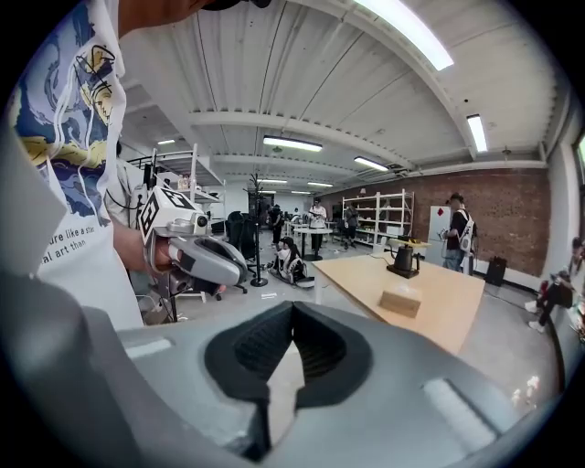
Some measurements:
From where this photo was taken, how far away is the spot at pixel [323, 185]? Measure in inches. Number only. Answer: 212.6
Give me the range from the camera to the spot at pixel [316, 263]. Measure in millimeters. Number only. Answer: 1027
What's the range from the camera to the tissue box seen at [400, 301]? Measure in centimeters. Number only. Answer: 42.5
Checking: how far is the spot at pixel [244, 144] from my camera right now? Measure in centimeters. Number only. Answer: 293.7
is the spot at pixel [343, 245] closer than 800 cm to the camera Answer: yep
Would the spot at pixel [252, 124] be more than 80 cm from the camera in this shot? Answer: yep
